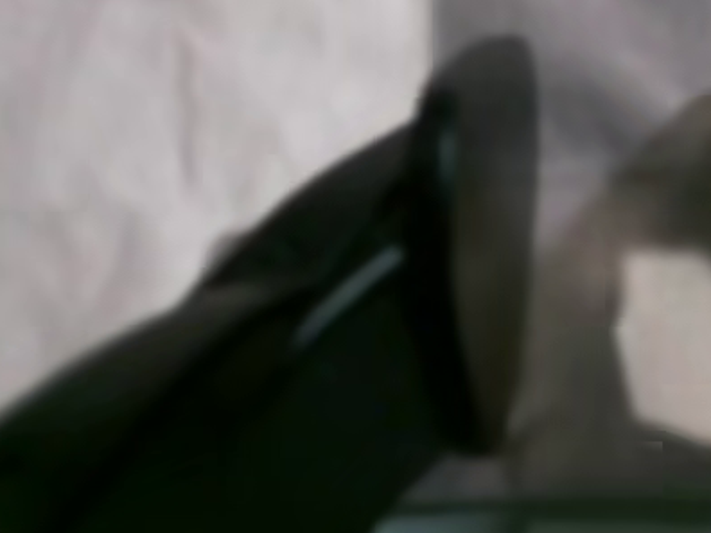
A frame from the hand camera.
The point at (115, 119) is how far from the camera (millimetres)? Answer in JSON.

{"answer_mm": 149}

The point at (297, 309) is how far from the camera (millimetres)? Answer in JSON.

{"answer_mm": 81}

The point at (223, 314) is how far from the camera (millimetres)? Answer in JSON.

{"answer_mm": 80}

The point at (87, 214) is how far from the camera (millimetres)? Answer in JSON.

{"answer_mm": 146}

The point at (54, 327) is how far from the camera (millimetres)? Answer in JSON.

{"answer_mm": 144}

The point at (598, 505) is how far from the camera (millimetres)? Answer in JSON.

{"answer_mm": 123}

What's the distance from my viewpoint to the point at (667, 463) (millimetres)? Answer in JSON.

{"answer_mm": 120}

